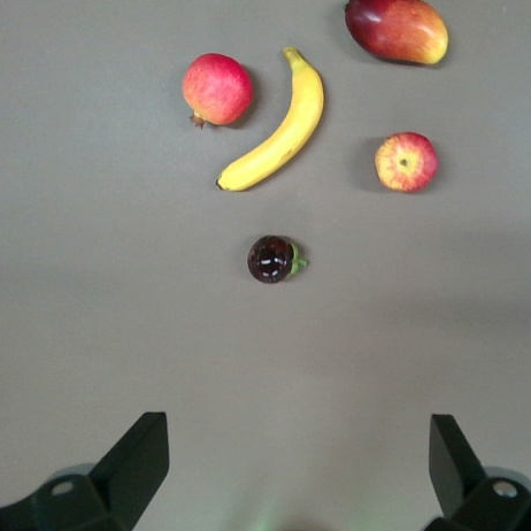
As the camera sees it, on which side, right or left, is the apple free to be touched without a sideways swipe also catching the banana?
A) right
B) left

A

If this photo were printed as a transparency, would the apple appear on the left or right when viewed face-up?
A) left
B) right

B

